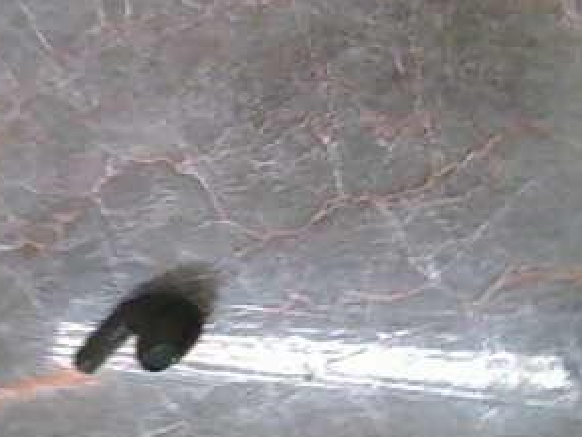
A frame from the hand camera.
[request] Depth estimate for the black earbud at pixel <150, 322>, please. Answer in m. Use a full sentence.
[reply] The distance from the camera to the black earbud at pixel <150, 322> is 0.154 metres.
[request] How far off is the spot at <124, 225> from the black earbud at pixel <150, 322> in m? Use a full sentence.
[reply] The black earbud at pixel <150, 322> and the spot at <124, 225> are 0.020 metres apart.
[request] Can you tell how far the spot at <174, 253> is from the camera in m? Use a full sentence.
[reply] Along the camera's viewing axis, the spot at <174, 253> is 0.156 metres out.
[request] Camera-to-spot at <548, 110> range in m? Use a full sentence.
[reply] The distance between the lens and the spot at <548, 110> is 0.138 metres.
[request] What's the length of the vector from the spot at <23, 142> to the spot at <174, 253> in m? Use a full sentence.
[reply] Measured point to point, the spot at <23, 142> and the spot at <174, 253> are 0.038 metres apart.
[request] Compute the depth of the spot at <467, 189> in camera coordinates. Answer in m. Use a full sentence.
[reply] The camera sees the spot at <467, 189> at a depth of 0.144 metres.
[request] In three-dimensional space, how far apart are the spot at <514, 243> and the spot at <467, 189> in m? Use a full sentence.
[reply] Taking depth into account, the spot at <514, 243> and the spot at <467, 189> are 0.013 metres apart.
